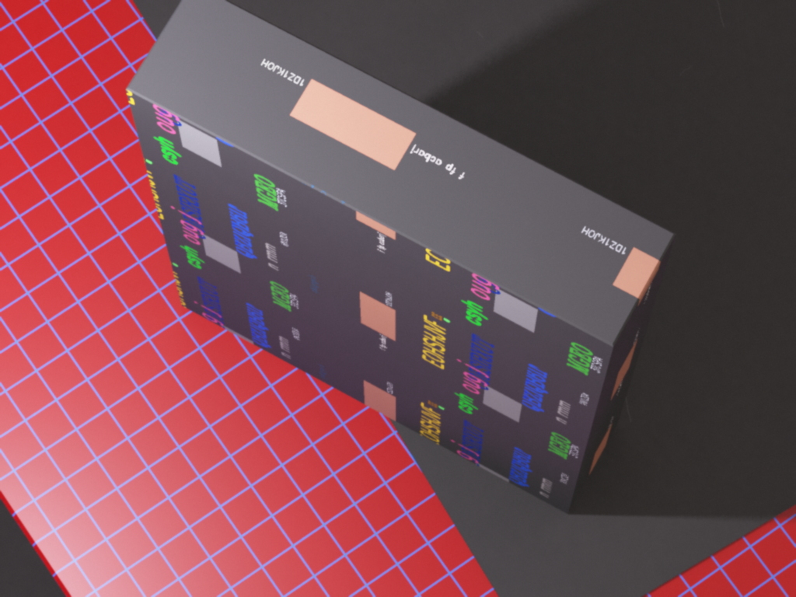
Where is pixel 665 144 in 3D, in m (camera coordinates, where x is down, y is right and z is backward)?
(-0.078, 0.135, -1.389)

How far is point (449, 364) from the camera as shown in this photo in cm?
119.9

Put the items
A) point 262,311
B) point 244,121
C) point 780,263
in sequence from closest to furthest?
point 244,121, point 262,311, point 780,263

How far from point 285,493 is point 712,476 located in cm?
20.7

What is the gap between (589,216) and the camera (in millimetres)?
1066

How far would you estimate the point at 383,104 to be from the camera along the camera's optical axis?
108.0cm

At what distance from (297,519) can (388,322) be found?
0.592 feet

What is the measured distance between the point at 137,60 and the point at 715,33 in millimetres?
295

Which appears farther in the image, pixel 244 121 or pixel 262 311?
pixel 262 311

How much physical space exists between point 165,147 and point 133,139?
0.884 ft

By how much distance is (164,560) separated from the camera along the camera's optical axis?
4.361 feet

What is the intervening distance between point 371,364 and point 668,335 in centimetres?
17.1

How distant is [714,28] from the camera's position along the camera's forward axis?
1.41m

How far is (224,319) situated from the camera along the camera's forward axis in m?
1.34

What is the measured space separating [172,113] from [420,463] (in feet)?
1.05

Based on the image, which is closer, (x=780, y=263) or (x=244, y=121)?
(x=244, y=121)

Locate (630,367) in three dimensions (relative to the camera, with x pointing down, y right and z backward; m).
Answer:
(0.030, 0.103, -1.219)

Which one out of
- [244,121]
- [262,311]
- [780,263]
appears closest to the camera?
[244,121]

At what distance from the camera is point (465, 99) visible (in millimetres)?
1397

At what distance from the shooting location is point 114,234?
1.38 m

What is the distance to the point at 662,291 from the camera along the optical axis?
1367 mm

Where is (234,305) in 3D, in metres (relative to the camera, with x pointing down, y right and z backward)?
(0.004, -0.078, -1.307)
